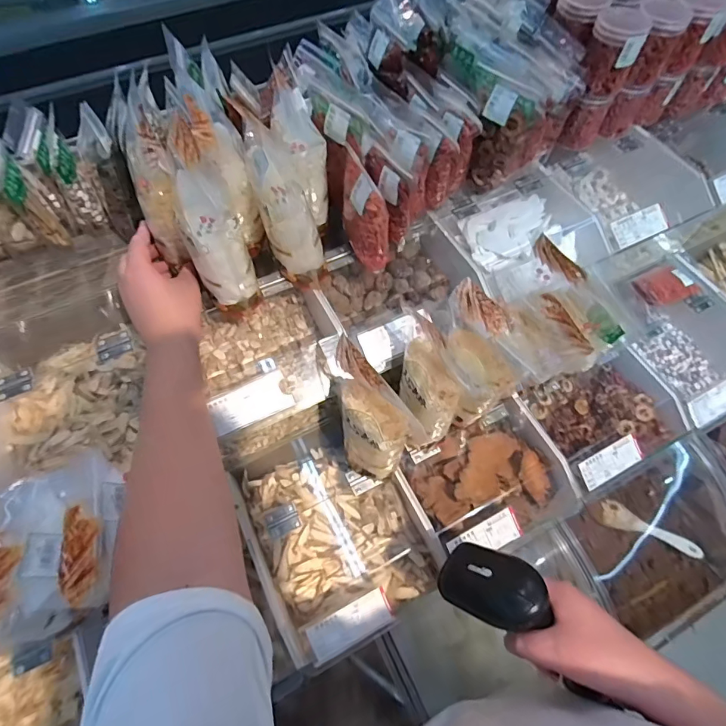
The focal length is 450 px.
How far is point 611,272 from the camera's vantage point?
676 mm

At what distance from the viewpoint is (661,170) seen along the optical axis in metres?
0.70

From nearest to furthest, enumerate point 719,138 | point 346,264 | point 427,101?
point 427,101 → point 346,264 → point 719,138

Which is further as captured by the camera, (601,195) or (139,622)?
(601,195)

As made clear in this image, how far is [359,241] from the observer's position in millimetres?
541

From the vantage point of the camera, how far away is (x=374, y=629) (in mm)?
504

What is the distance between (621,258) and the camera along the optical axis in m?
0.68

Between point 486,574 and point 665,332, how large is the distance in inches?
24.47

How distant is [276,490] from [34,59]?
2.11 meters

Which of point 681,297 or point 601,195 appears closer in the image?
point 681,297

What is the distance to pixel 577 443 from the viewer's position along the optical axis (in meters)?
0.65

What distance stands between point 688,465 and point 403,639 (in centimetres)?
63.1

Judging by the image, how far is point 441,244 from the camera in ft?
2.02

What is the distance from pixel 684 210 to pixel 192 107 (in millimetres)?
719

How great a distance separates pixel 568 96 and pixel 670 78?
218mm

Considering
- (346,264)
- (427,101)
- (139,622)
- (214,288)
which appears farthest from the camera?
(346,264)

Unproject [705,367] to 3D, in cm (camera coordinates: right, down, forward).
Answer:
(57.6, 0.8, 75.1)

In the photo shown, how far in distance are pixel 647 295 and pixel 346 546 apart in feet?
1.83

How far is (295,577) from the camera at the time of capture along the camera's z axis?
0.54m

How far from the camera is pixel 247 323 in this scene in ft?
2.03

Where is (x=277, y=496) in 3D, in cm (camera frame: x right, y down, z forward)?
(-11.4, 17.8, 59.6)

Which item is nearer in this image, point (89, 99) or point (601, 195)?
point (89, 99)

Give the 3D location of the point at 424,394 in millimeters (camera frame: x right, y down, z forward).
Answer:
(66, 34, 480)
